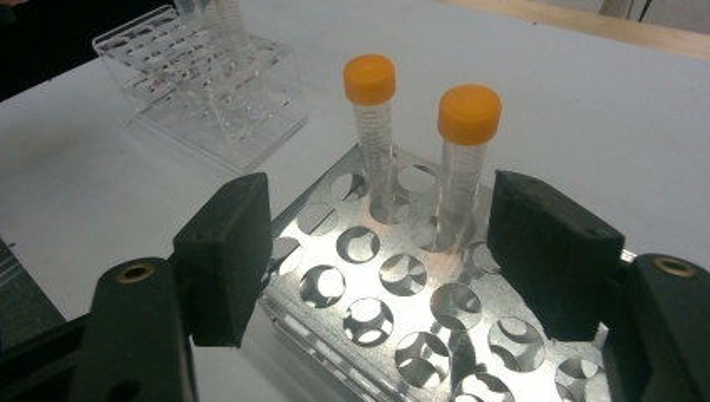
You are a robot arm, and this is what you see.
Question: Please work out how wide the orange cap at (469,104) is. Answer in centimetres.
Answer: 2.0cm.

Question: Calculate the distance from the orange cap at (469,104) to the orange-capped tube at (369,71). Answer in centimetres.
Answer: 4.3cm.

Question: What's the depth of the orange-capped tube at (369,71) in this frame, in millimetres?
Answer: 143mm.

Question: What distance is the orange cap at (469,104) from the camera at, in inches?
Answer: 4.8in.

